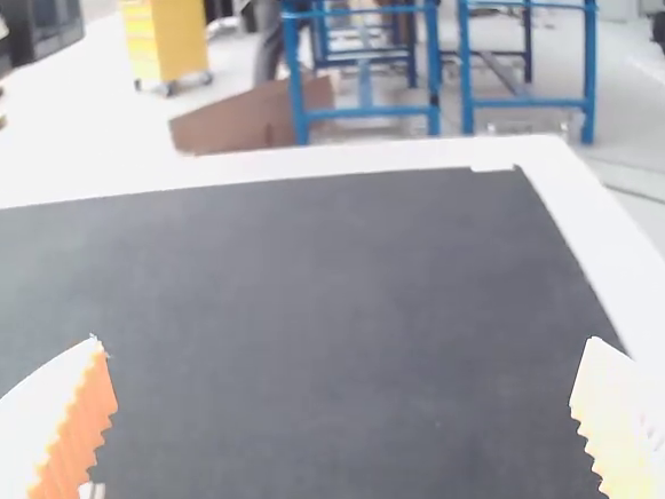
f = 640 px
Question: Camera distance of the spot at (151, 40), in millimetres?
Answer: The camera is 4444 millimetres from the spot at (151, 40).

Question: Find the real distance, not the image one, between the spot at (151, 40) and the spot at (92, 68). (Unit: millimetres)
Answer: Roughly 2305 millimetres in a straight line.

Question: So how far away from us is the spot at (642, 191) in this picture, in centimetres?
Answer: The depth is 267.8 centimetres.

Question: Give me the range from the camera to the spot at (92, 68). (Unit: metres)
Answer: About 6.307 metres from the camera.

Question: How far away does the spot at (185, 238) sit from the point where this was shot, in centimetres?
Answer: About 81.1 centimetres from the camera.

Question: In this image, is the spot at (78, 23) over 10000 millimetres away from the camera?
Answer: no

